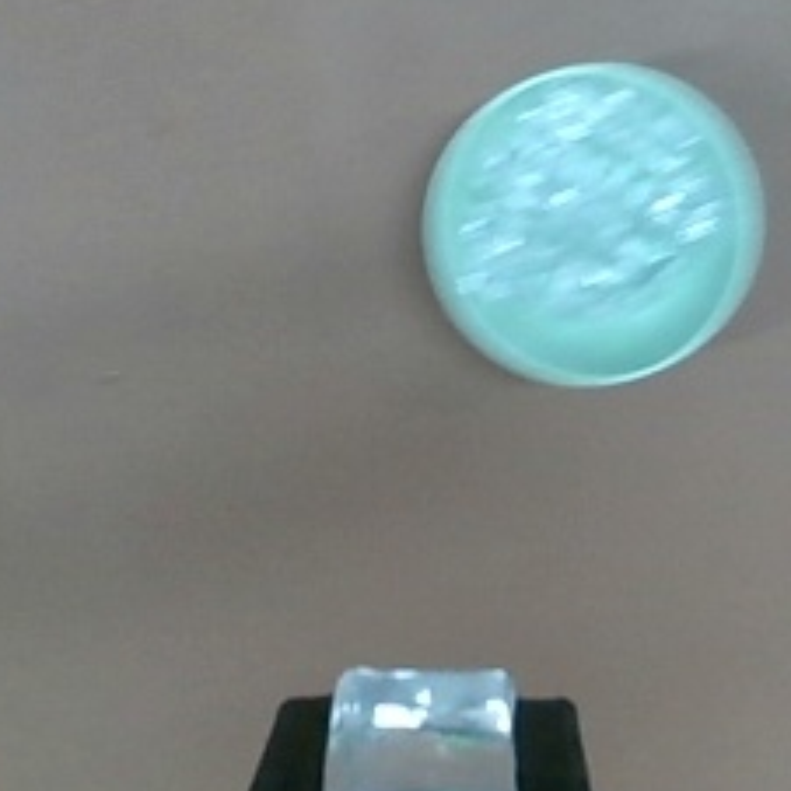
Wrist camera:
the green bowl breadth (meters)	0.143
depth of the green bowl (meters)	0.594
